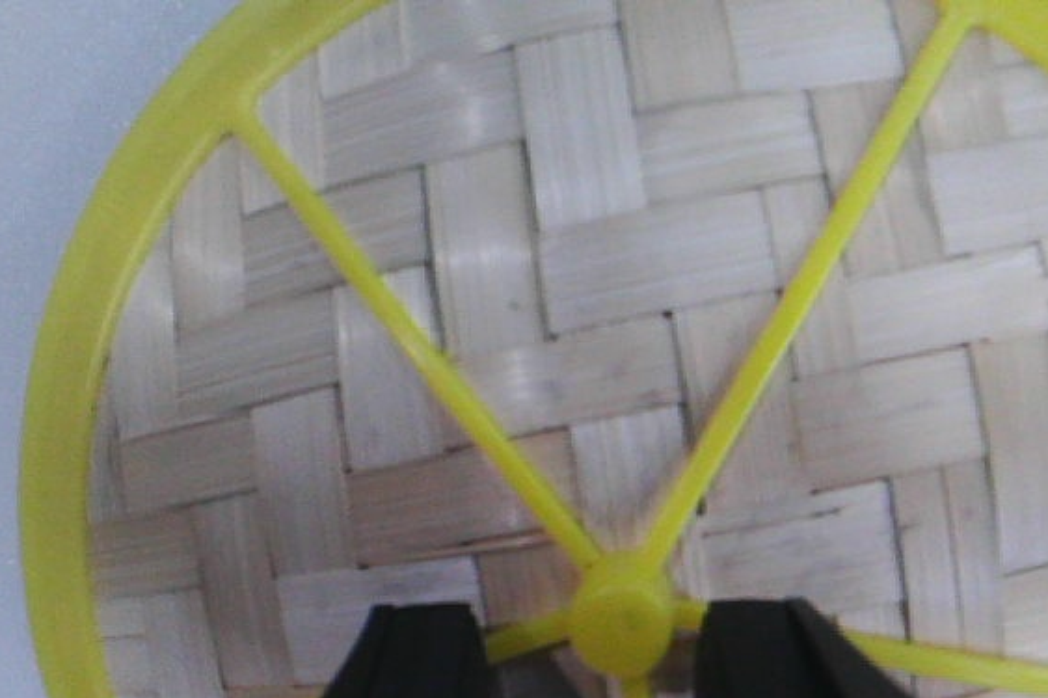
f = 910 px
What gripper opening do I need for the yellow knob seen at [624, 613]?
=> Best guess: 1.4 centimeters.
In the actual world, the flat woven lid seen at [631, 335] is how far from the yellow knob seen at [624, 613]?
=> It comes to 4.0 centimeters.
